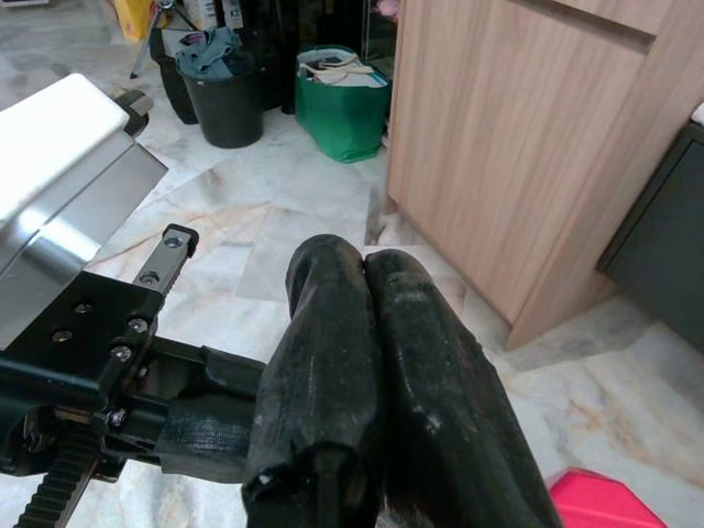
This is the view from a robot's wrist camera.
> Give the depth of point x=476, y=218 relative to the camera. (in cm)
Approximately 103 cm.
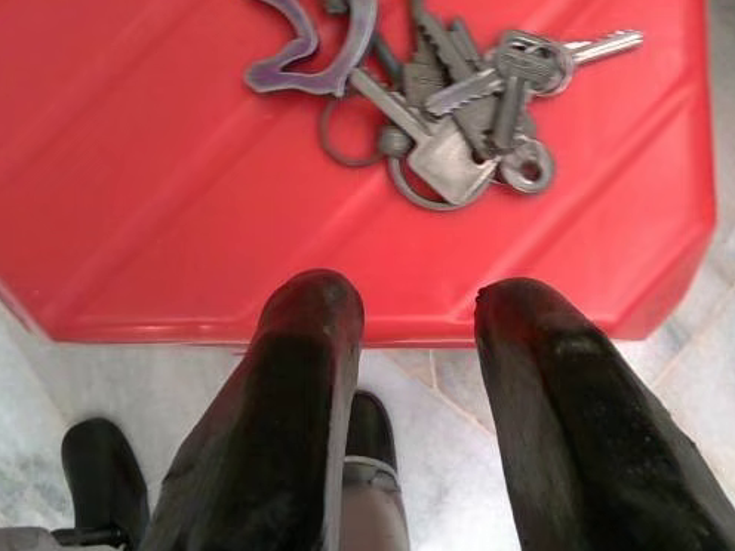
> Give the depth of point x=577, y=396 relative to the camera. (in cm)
Approximately 6 cm.
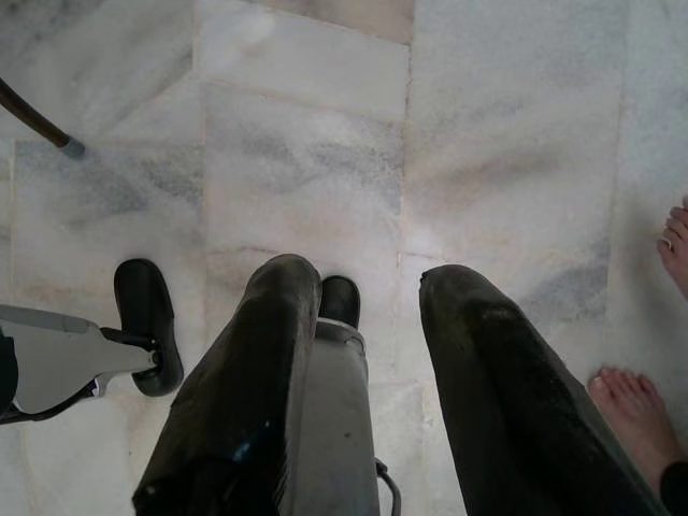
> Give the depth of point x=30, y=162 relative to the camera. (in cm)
Approximately 64 cm.
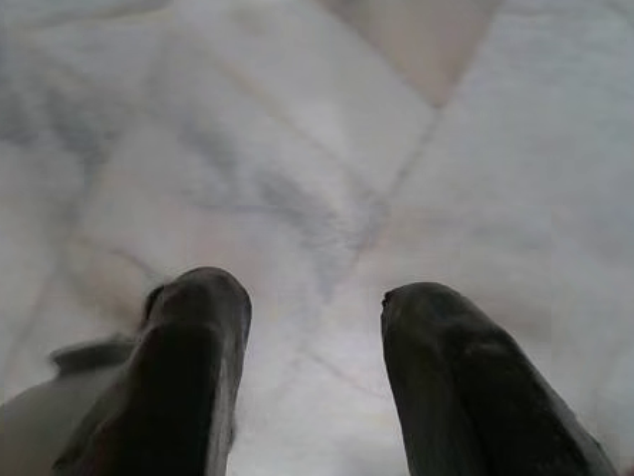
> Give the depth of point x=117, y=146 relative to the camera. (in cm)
Approximately 63 cm.
